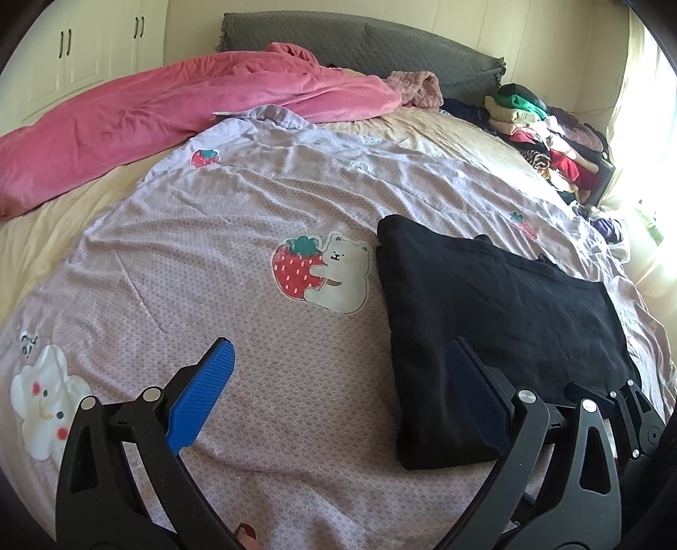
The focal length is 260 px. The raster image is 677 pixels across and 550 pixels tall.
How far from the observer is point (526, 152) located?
1.165 m

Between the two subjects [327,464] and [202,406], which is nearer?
[202,406]

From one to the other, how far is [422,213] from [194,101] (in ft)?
1.886

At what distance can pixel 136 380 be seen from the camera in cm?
13.1

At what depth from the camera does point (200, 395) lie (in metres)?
0.075

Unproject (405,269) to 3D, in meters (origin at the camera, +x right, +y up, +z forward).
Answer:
(0.056, 0.000, 0.212)

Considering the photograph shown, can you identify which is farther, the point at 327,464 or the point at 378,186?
the point at 378,186

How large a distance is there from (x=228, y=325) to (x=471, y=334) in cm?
18.5

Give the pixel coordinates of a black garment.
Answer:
(486, 305)

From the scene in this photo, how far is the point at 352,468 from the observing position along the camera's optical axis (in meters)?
0.116

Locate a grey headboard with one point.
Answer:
[381, 46]

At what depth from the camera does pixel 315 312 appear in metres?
0.199

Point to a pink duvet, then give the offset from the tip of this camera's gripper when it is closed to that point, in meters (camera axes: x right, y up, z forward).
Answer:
(169, 114), offset (-0.392, 0.396, 0.299)

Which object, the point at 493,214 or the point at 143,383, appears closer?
the point at 143,383

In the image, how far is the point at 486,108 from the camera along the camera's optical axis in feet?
4.599

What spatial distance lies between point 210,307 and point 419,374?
0.519ft

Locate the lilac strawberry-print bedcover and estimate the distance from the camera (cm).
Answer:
(237, 220), 25.5 cm

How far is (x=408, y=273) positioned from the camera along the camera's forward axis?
210mm

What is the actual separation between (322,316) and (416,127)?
2.993 feet

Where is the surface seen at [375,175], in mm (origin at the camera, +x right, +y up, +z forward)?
(55, 140, 369)

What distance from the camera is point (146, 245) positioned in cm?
21.4
